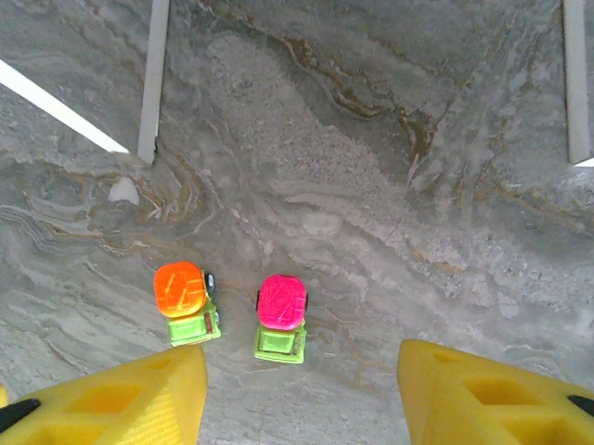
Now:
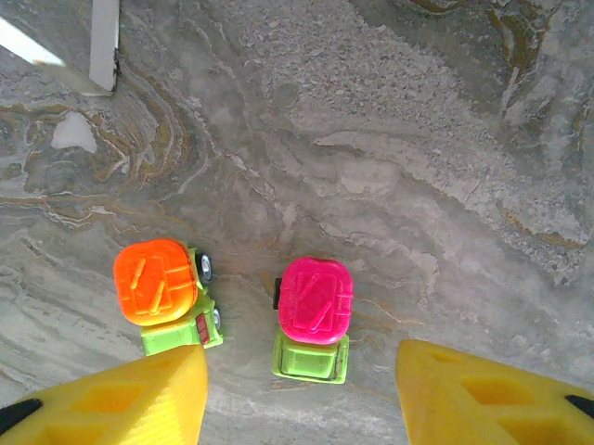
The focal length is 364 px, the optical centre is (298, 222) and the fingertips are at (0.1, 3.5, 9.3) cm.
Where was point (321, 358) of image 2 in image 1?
[284, 339]
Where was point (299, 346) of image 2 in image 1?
[270, 331]
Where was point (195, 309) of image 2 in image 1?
[203, 309]
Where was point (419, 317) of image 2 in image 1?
[356, 319]
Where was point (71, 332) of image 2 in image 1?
[113, 329]
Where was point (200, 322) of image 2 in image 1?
[206, 317]
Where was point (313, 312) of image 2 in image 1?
[279, 308]
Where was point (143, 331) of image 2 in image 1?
[171, 321]
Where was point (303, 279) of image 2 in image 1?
[274, 287]
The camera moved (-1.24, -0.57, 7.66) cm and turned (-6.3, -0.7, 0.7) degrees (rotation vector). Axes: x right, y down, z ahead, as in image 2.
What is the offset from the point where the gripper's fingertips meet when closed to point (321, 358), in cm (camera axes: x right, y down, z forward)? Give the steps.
Same point in image 1: (284, 339)
Lens distortion: small
Without the rotation = (284, 339) rotated by (6.3, 0.7, -0.7) degrees = (290, 296)
Parallax in y = 296 - 358 = -62 px
Pixels from centre = 296 - 222 = 74 px
Depth = (focal length * move down - pixels from centre * move ahead) / parallax = (364 * (-0.57) - 74 * 7.66) / (-62) = (-207.48 - 566.84) / (-62) = -774.32 / (-62) = 12.5 cm
Right of the camera = (x - centre x) * depth / focal length = (321 - 298) * 12.5 / 364 = 0.8 cm
Down from the camera = (y - centre y) * depth / focal length = (358 - 222) * 12.5 / 364 = 4.7 cm
From the fingertips = (right, down, depth) - fingertips = (0.8, 4.7, 12.5) - (0.1, 3.5, 9.3) = (0.7, 1.2, 3.2) cm
Between the fingers? no
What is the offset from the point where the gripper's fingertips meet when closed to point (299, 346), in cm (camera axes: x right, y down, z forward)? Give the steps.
Same point in image 1: (270, 331)
Lens distortion: small
Without the rotation = (270, 331) rotated by (6.3, 0.7, -0.7) degrees = (276, 289)
Parallax in y = 289 - 346 = -57 px
Pixels from centre = 289 - 222 = 67 px
Depth = (focal length * move down - pixels from centre * move ahead) / parallax = (364 * (-0.57) - 67 * 7.66) / (-57) = (-207.48 - 513.22) / (-57) = -720.7 / (-57) = 12.6 cm
Right of the camera = (x - centre x) * depth / focal length = (299 - 298) * 12.6 / 364 = 0.0 cm
Down from the camera = (y - centre y) * depth / focal length = (346 - 222) * 12.6 / 364 = 4.3 cm
From the fingertips = (right, down, depth) - fingertips = (0.0, 4.3, 12.6) - (0.1, 3.5, 9.3) = (-0.1, 0.8, 3.3) cm
Between the fingers? no
